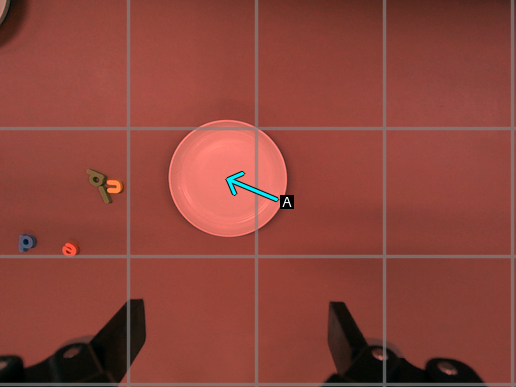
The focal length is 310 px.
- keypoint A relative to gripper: 1.6 inches left, 1.6 inches up, 15.3 inches forward.
